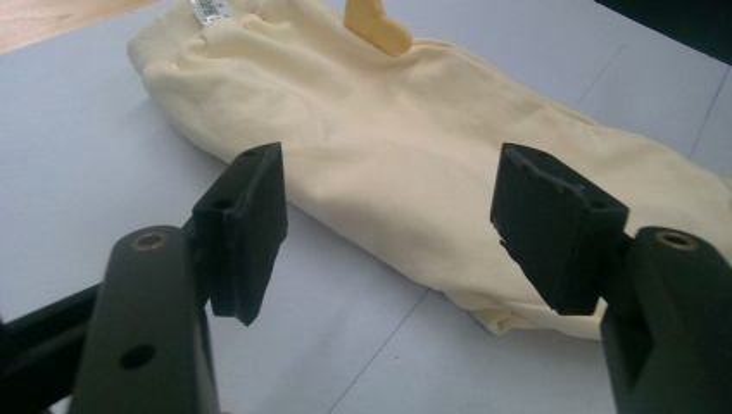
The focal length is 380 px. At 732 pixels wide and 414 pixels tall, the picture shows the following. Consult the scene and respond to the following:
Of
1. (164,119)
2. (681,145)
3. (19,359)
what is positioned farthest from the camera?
(681,145)

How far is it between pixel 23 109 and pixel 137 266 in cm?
23.2

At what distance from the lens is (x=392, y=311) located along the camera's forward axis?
190 mm

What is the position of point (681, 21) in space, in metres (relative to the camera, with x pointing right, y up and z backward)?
(0.362, 0.214, -0.429)

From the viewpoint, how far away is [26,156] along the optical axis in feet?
0.671

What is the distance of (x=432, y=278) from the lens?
18.5cm

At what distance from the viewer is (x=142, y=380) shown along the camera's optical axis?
49mm

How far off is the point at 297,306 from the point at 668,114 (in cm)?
34.8

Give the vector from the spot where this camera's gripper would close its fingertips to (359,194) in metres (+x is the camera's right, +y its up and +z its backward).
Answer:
(-0.008, 0.002, -0.078)

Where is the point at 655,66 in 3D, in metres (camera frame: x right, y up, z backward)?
(0.279, 0.137, -0.359)

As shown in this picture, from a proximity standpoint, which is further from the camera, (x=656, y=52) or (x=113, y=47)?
(x=656, y=52)

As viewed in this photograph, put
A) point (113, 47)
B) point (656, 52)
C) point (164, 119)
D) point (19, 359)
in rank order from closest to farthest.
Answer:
point (19, 359), point (164, 119), point (113, 47), point (656, 52)

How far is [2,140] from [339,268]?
201 mm

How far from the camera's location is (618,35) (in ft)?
1.256

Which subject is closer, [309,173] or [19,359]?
[19,359]

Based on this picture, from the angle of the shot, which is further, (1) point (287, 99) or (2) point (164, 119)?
(2) point (164, 119)

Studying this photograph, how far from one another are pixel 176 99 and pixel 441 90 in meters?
0.163

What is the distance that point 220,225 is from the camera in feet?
0.251

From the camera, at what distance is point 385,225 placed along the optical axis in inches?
7.33

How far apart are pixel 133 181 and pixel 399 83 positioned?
17.2 cm

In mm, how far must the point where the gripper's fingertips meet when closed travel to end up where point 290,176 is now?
92

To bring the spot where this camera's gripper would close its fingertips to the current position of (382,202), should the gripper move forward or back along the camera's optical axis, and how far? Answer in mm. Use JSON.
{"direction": "forward", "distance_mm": 78}

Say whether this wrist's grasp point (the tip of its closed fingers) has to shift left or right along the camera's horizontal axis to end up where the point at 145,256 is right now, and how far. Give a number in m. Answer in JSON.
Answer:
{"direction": "left", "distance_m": 0.047}

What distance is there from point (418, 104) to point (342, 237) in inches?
4.17

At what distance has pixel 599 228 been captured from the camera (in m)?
0.077

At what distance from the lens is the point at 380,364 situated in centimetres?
17.5

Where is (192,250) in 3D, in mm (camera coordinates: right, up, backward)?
(-37, -9, -79)
